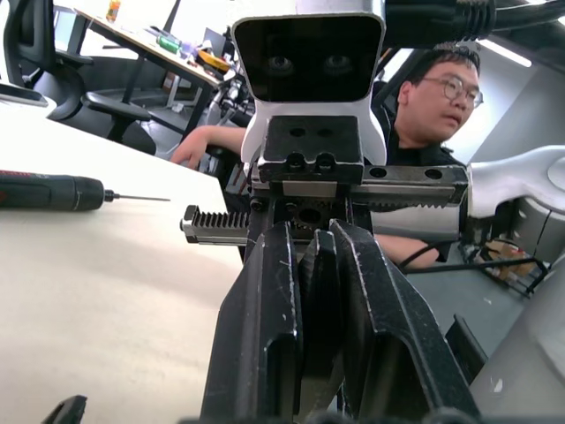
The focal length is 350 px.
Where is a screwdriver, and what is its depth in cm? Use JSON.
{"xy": [54, 192], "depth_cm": 36.5}
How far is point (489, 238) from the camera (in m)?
0.270
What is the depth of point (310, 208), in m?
0.131
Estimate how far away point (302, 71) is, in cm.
11.6
